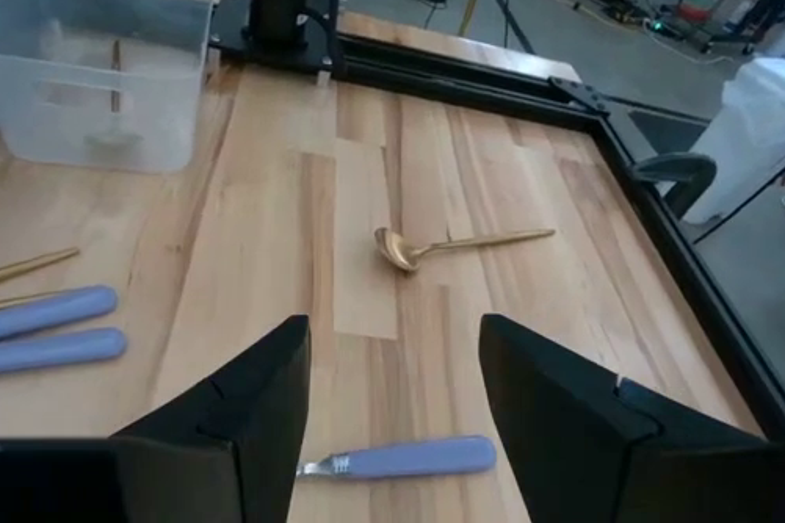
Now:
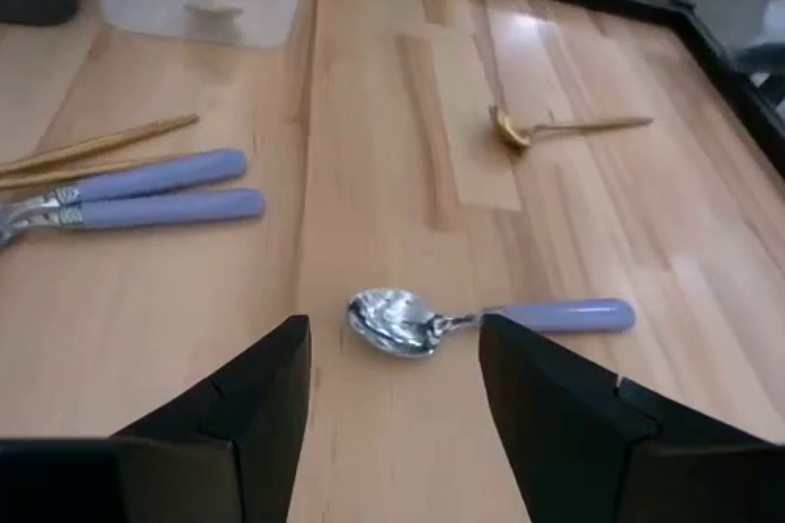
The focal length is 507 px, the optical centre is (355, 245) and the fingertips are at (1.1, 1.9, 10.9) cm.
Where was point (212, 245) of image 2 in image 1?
[60, 389]
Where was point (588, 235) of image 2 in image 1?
[464, 363]
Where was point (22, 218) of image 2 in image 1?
out of view
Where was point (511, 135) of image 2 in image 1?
[396, 259]
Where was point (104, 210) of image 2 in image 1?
out of view
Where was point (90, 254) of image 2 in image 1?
out of view
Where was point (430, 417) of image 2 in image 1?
out of view
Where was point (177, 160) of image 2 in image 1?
[42, 301]
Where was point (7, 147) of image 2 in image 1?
out of view
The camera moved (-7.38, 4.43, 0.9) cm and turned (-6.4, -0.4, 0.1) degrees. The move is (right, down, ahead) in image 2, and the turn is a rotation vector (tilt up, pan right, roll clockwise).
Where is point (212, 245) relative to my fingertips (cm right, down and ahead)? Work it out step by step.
In image 1: (60, 389)
Lens distortion: small
With the camera's turn undone = (60, 389) rotated by (6.4, 0.4, -0.1) degrees = (72, 329)
Parallax in x = 72 − 212 = -140 px
Pixels from centre = 72 − 355 = -283 px
Depth = (focal length × move right − pixels from centre × move ahead) ÷ parallax = (507 × (-7.38) − (-283) × 0.9) ÷ (-140) = (-3741.66 − (-254.7)) ÷ (-140) = -3486.96 ÷ (-140) = 24.9 cm
Right of the camera = (x − centre x) × depth ÷ focal length = (212 − 355) × 24.9 ÷ 507 = -7.0 cm
Down from the camera = (y − centre y) × depth ÷ focal length = (245 − 245) × 24.9 ÷ 507 = 0.0 cm
Offset = (right, down, depth) − fingertips = (-7.0, 0.0, 24.9) − (1.1, 1.9, 10.9) = (-8.1, -1.9, 14.0) cm
Between the fingers? no
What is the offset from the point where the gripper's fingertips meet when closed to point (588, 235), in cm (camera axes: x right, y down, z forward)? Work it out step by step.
In image 1: (464, 363)
Lens distortion: small
With the camera's turn undone = (464, 363) rotated by (6.4, 0.4, -0.1) degrees = (466, 305)
Parallax in x = 466 − 588 = -122 px
Pixels from centre = 466 − 355 = 111 px
Depth = (focal length × move right − pixels from centre × move ahead) ÷ parallax = (507 × (-7.38) − 111 × 0.9) ÷ (-122) = (-3741.66 − 99.9) ÷ (-122) = -3841.56 ÷ (-122) = 31.5 cm
Right of the camera = (x − centre x) × depth ÷ focal length = (588 − 355) × 31.5 ÷ 507 = 14.5 cm
Down from the camera = (y − centre y) × depth ÷ focal length = (235 − 245) × 31.5 ÷ 507 = -0.6 cm
Offset = (right, down, depth) − fingertips = (14.5, -0.6, 31.5) − (1.1, 1.9, 10.9) = (13.4, -2.5, 20.6) cm
Between the fingers? no
